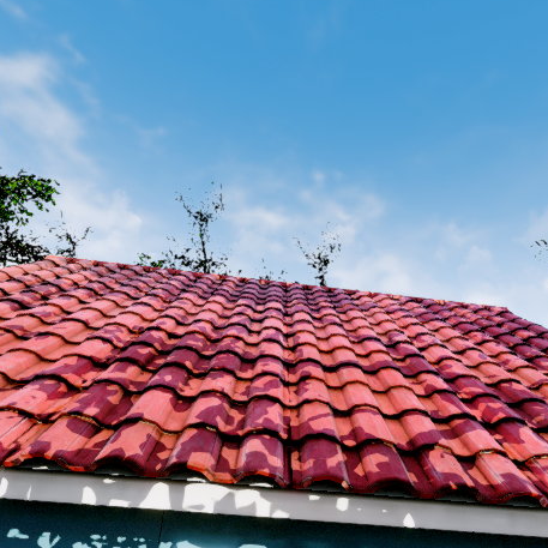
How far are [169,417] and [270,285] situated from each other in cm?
521

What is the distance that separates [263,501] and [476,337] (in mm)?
5068

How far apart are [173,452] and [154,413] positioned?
0.48 meters

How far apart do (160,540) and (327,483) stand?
5.02 ft

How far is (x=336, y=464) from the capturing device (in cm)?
276

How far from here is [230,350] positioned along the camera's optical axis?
4.60 metres

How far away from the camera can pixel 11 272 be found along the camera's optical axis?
705 cm

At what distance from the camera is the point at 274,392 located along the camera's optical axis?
12.2 feet

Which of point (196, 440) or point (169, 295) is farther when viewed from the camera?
point (169, 295)

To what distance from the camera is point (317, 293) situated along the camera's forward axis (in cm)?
817

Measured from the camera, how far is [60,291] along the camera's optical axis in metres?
6.50

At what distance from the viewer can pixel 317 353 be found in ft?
16.0

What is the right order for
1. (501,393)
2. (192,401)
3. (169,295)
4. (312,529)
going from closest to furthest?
(312,529) → (192,401) → (501,393) → (169,295)

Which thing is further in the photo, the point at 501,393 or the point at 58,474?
the point at 501,393

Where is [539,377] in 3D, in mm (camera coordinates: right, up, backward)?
(3498, -1375, -4749)

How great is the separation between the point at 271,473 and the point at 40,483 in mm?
1599

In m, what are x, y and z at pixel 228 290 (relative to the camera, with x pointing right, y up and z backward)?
(-0.85, -0.36, -7.37)

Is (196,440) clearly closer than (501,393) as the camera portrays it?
Yes

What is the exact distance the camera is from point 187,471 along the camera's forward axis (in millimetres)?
2745

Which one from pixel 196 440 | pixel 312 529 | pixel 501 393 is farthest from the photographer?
pixel 501 393

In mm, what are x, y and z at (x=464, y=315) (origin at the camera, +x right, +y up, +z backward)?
(4007, -913, -7768)

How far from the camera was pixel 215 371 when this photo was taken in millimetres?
4109

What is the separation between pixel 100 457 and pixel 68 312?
11.4 feet
